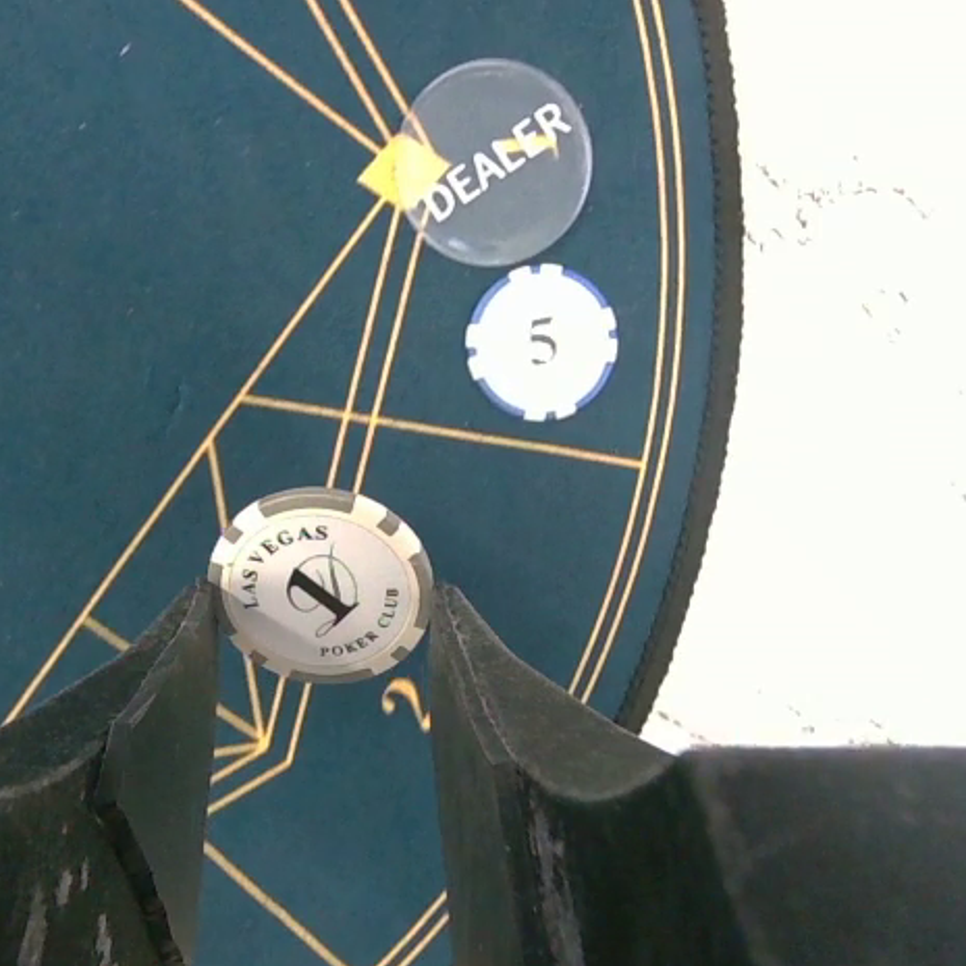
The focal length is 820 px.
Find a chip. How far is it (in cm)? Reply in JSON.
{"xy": [318, 572], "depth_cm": 14.1}
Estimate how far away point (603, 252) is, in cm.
21.4
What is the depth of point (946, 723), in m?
0.240
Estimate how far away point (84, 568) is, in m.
0.215
